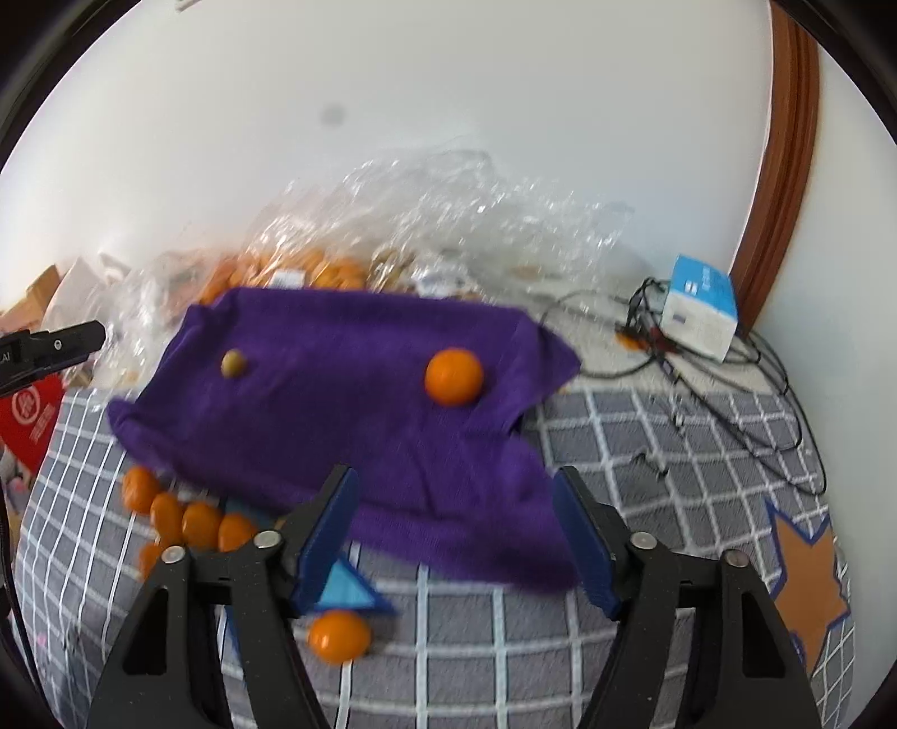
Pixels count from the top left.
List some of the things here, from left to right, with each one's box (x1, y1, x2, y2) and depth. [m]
- purple cloth: [108, 289, 580, 590], 0.263 m
- orange fruit: [182, 501, 222, 550], 0.164 m
- clear plastic bag: [202, 150, 632, 303], 0.345 m
- orange fruit: [218, 513, 258, 552], 0.164 m
- small brown ball: [221, 349, 248, 379], 0.268 m
- orange fruit: [289, 246, 325, 273], 0.356 m
- orange fruit: [307, 610, 372, 665], 0.131 m
- orange fruit: [311, 262, 340, 289], 0.345 m
- orange fruit: [332, 257, 368, 279], 0.360 m
- orange fruit: [339, 277, 366, 290], 0.350 m
- orange fruit: [424, 348, 484, 407], 0.240 m
- blue and white box: [660, 255, 738, 362], 0.291 m

